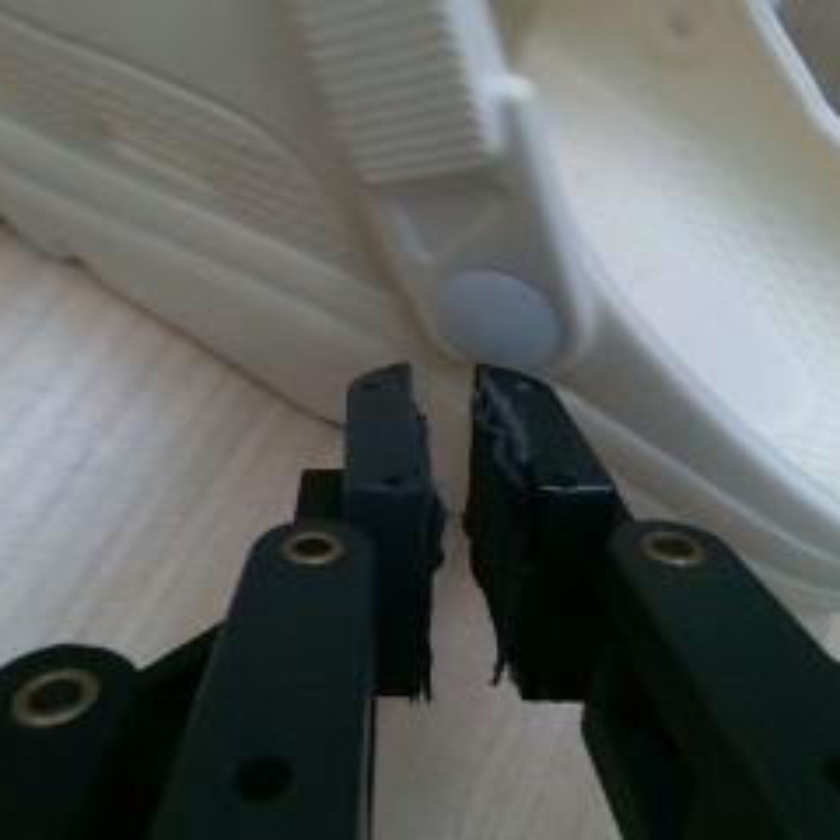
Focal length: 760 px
To pick up the strap rivet, how wide is it across?
13mm.
What's the camera's distance to the strap rivet?
(A) 90mm (B) 166mm
A
